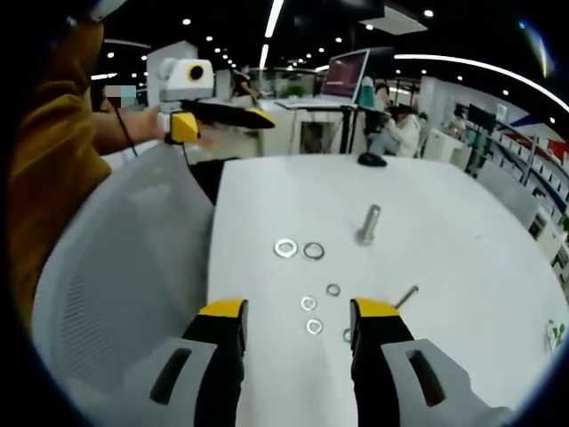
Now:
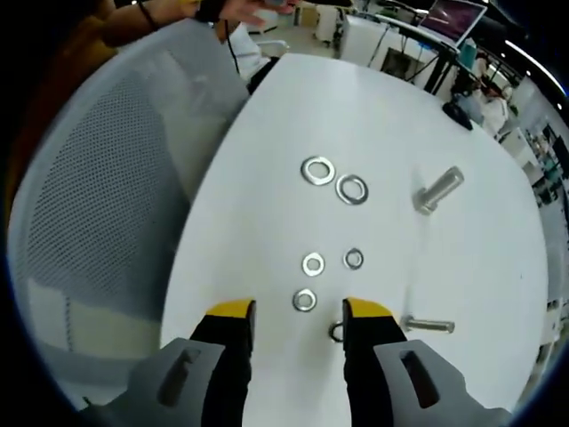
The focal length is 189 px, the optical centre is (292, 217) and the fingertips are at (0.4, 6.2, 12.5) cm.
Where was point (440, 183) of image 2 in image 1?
[368, 219]
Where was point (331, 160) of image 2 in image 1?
[291, 239]
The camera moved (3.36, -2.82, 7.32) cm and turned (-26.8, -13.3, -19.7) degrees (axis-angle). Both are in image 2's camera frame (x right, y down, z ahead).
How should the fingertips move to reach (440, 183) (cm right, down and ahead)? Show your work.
Same point in image 1: (368, 219)
Lens distortion: too large to triangulate
Depth by eye ≈ 14.0 cm
Right of the camera ≈ 14.4 cm
Down from the camera ≈ -3.3 cm
Offset = (right, down, depth) − fingertips = (14.4, -3.3, 14.0) − (0.4, 6.2, 12.5) = (14.0, -9.5, 1.5) cm
Is that point where the fingertips would close? no
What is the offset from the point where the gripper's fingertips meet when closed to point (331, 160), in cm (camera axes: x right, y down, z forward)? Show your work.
Same point in image 1: (291, 239)
Lens distortion: too large to triangulate
Depth by eye ≈ 19.3 cm
Right of the camera ≈ 4.2 cm
Down from the camera ≈ -6.1 cm
Offset = (right, down, depth) − fingertips = (4.2, -6.1, 19.3) − (0.4, 6.2, 12.5) = (3.8, -12.3, 6.8) cm
Is that point where the fingertips would close? no
